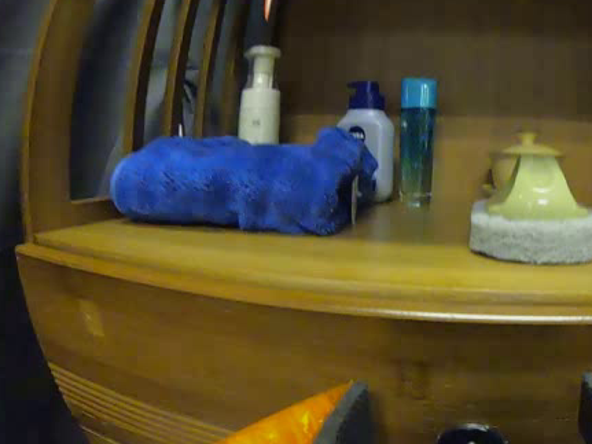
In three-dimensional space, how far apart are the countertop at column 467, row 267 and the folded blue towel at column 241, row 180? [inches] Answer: roughly 6.0 inches
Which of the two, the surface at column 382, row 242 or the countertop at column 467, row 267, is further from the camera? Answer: Looks like the surface at column 382, row 242.
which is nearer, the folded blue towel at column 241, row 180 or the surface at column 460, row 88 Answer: Looks like the folded blue towel at column 241, row 180.
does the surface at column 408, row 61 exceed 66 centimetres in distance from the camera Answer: No.
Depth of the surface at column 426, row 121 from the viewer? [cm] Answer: About 43.6 centimetres from the camera.
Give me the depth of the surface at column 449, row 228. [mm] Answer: 297 millimetres from the camera.
